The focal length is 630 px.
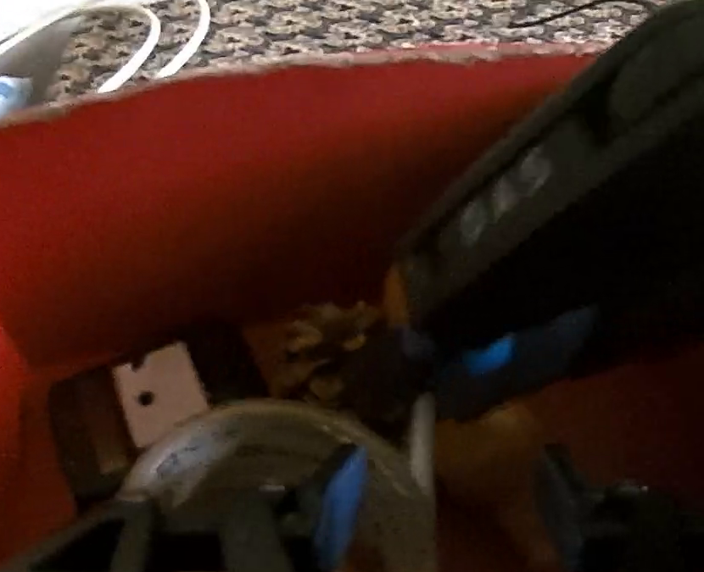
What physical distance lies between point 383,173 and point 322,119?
0.034 meters

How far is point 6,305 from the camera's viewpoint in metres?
0.232

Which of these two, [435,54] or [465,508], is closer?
[435,54]

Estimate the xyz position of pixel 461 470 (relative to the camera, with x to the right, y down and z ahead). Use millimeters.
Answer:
(37, 64, 210)

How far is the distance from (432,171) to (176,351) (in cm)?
12.1

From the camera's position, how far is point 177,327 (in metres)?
0.262

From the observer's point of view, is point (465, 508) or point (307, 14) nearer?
point (465, 508)

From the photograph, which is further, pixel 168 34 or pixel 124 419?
pixel 168 34

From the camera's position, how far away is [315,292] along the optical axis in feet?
0.870

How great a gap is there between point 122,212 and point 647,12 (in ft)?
1.655

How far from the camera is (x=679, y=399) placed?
244mm

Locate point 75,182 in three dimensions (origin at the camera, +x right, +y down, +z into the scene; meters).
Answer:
(-0.096, -0.035, 0.201)

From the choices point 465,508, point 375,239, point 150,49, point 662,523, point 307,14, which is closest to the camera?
point 662,523

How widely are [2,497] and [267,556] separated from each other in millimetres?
181

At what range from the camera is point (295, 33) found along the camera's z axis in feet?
1.483

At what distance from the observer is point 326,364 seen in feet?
0.747

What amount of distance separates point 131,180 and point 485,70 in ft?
0.409

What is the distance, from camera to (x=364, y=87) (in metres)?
0.199

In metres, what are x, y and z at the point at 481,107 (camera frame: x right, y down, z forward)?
(0.044, -0.063, 0.212)

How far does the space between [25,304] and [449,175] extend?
17.7cm

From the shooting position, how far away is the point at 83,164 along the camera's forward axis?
19.6cm

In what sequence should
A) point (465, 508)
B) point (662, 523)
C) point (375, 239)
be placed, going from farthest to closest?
point (375, 239)
point (465, 508)
point (662, 523)

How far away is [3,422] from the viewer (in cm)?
22.5
